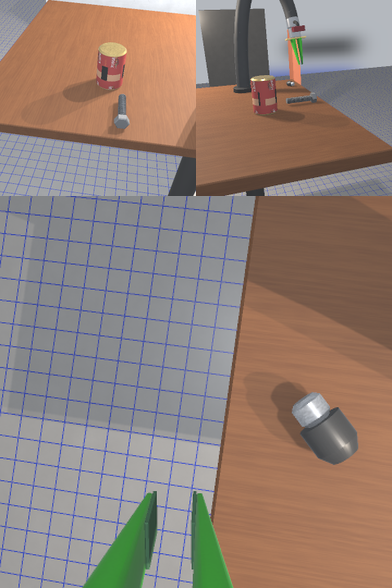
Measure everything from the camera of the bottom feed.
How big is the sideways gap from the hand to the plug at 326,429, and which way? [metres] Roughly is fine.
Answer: right: 0.07 m
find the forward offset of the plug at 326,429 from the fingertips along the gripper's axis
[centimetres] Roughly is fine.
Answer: 7 cm
